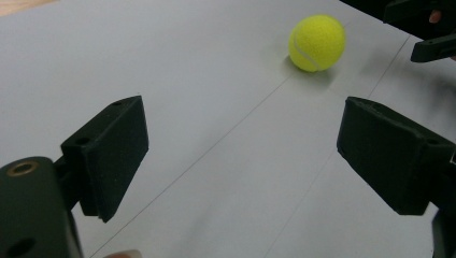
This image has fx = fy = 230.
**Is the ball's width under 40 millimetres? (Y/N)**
N

